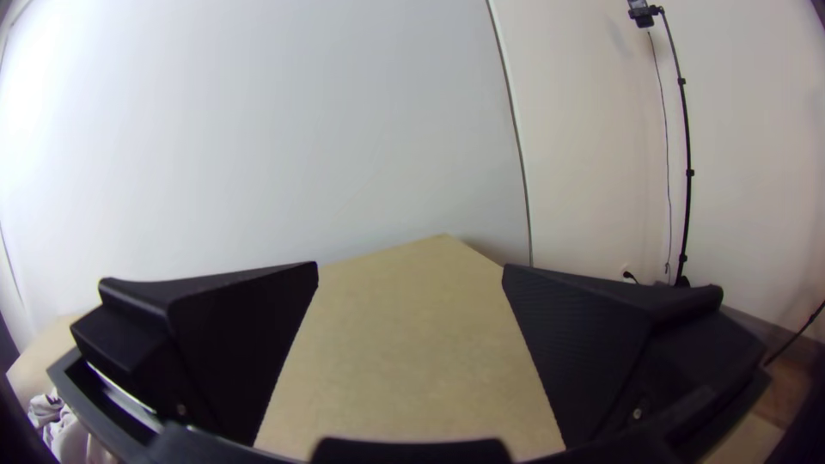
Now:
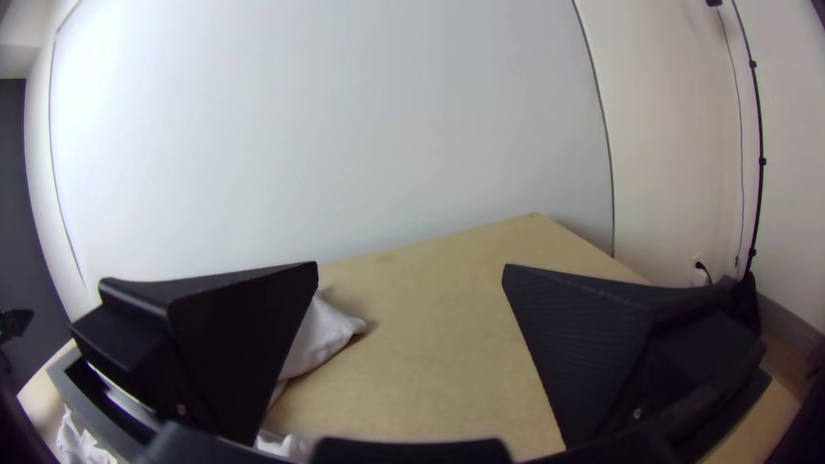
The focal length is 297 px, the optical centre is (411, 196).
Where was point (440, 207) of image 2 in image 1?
[348, 229]
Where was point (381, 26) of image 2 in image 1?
[296, 47]
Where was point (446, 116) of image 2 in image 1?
[354, 139]
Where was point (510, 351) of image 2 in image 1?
[408, 372]
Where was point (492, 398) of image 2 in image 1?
[390, 418]
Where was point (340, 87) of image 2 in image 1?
[252, 109]
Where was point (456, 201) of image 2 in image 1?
[364, 223]
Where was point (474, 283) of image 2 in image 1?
[376, 306]
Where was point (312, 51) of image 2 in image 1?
[228, 72]
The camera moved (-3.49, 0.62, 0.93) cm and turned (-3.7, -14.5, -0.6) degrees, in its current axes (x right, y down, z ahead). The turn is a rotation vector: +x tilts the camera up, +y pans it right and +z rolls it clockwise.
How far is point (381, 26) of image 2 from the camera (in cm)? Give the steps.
Match in image 1: (296, 47)
Lens distortion: too large to triangulate
Depth by eye ≈ 51.7 cm
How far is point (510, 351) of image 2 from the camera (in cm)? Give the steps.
Match in image 1: (408, 372)
Lens distortion: too large to triangulate
Depth by eye ≈ 23.6 cm
